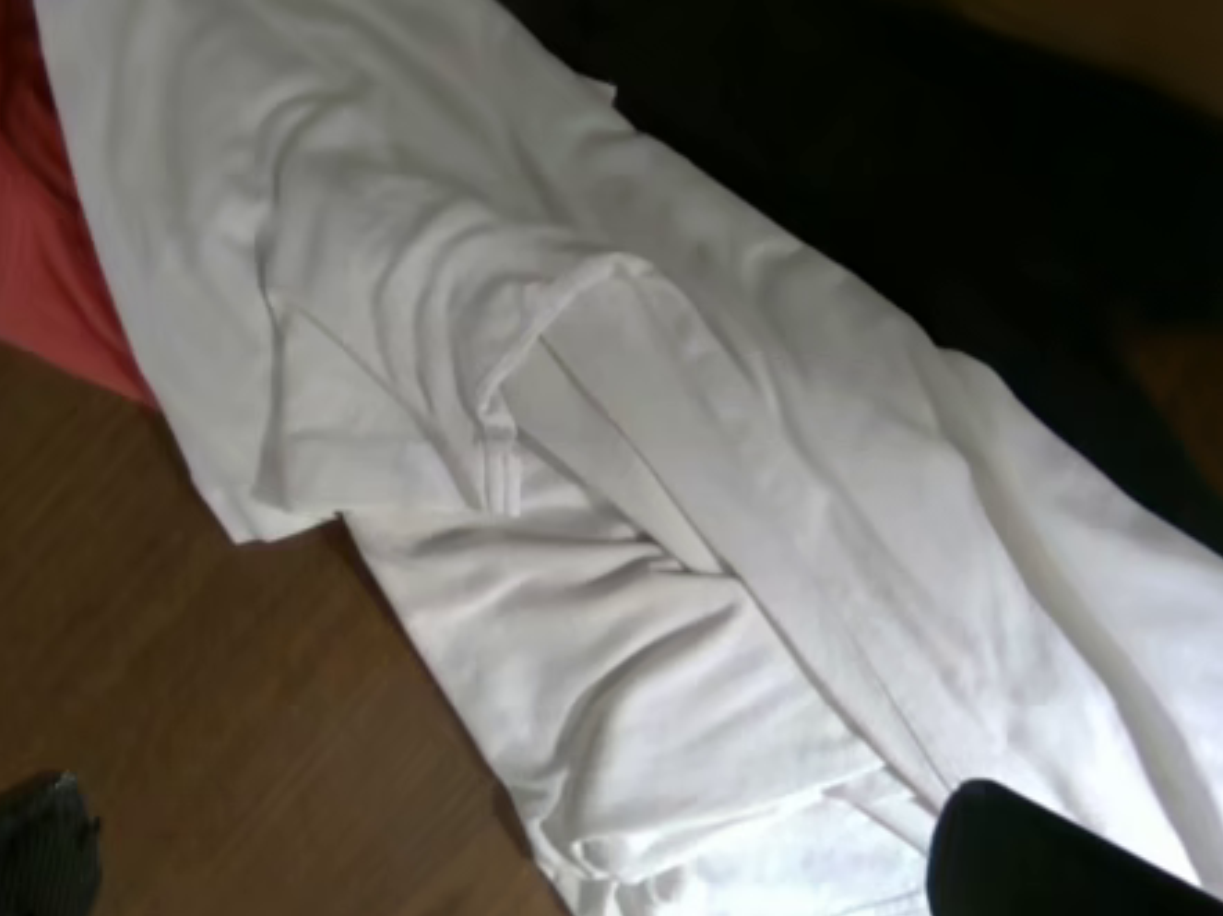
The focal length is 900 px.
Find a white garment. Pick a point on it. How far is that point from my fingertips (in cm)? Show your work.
Where the fingertips would meet: pixel (510, 821), depth ~ 9.5 cm
White garment: pixel (787, 596), depth ~ 27.9 cm
Ahead = object depth - fingertip depth = 27.9 - 9.5 = 18.4 cm
Right of the fingertips ~ 8.6 cm
Down from the fingertips ~ -0.2 cm
Straight-line distance = sqrt(ahead**2 + right**2 + down**2) = sqrt(18.4**2 + 8.6**2 + (-0.2)**2) = 20.3 cm
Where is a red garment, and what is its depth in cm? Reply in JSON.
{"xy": [17, 283], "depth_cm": 28.8}
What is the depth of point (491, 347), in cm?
27.3
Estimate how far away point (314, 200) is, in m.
0.28
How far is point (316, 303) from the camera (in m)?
0.28
